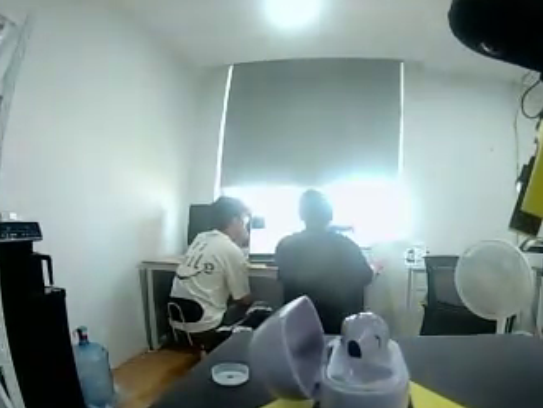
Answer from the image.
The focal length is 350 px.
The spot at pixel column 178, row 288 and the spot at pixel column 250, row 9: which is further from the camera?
spot at pixel column 250, row 9

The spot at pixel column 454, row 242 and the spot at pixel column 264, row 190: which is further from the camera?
spot at pixel column 264, row 190

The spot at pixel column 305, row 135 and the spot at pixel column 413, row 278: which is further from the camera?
spot at pixel column 305, row 135

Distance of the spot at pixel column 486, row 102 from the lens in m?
2.53

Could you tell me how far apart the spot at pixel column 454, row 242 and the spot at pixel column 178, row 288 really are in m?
2.12

